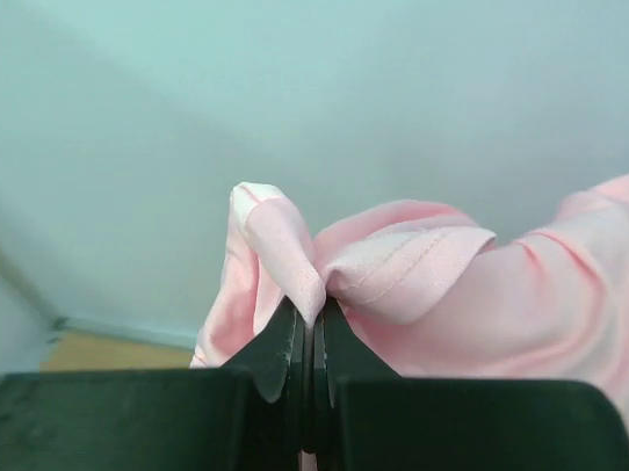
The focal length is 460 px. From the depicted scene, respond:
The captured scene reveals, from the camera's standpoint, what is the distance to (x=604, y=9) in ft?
1.01

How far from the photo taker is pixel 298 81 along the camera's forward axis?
42.2cm

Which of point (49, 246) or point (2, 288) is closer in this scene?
point (49, 246)

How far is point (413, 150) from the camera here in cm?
43.4

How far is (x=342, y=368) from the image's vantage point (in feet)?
0.28

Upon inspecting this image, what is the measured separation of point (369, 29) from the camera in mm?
369

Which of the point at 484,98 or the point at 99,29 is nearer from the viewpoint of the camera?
the point at 484,98

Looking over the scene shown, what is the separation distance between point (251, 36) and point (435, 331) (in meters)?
0.33

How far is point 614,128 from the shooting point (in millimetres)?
361

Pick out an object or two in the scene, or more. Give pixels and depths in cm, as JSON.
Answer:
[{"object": "pink cloth", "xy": [492, 309], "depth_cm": 17.8}]

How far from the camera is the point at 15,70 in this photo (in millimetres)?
523

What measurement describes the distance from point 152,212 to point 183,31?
0.28 metres

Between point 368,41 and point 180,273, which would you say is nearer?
point 368,41

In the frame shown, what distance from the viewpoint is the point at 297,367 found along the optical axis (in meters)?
0.09

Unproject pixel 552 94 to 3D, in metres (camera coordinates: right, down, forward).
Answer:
(0.189, -0.112, 0.358)

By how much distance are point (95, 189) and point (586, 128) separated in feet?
1.94

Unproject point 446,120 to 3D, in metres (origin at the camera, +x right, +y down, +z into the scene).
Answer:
(0.116, -0.102, 0.402)

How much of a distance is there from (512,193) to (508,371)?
294mm
